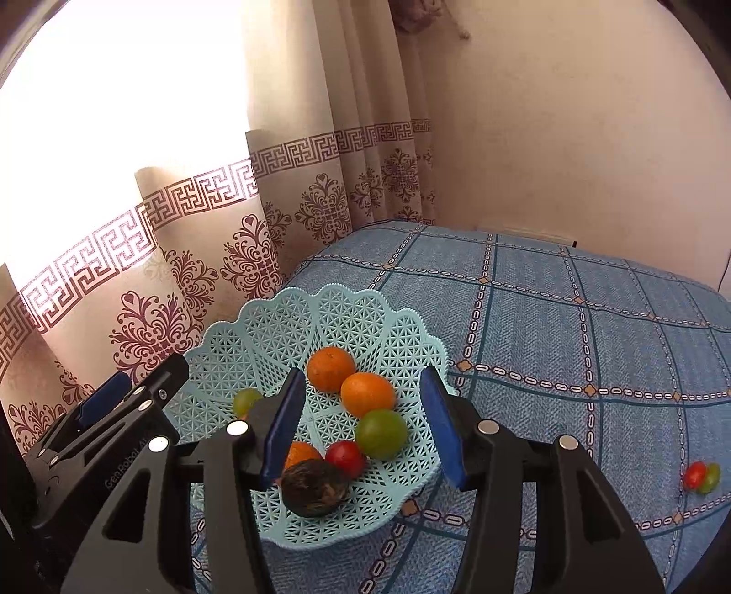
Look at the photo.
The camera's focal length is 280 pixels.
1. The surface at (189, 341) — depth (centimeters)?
26.2 centimeters
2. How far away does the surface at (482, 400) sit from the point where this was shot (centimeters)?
19.7 centimeters
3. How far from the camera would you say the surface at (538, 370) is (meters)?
0.210 meters
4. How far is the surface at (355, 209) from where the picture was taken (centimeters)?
54.9 centimeters
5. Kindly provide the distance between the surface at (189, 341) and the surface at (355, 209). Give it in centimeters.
40.5 centimeters
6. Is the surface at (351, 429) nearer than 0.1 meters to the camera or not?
nope
